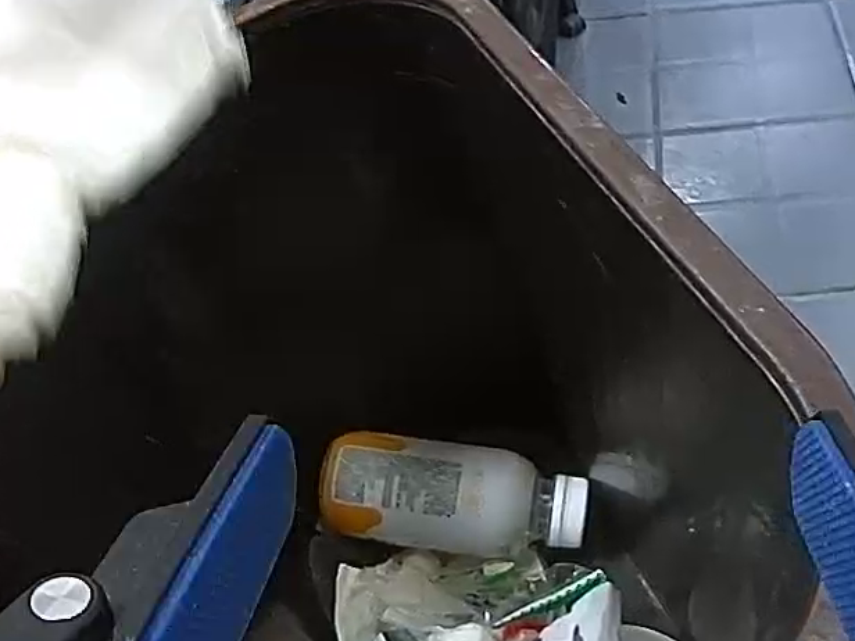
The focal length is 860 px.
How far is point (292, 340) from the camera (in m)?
0.402
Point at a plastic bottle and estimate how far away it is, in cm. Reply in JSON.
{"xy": [386, 490], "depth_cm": 42.8}
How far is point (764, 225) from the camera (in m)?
1.047
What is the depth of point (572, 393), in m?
0.401
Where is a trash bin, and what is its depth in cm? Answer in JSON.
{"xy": [408, 233], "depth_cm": 38.1}
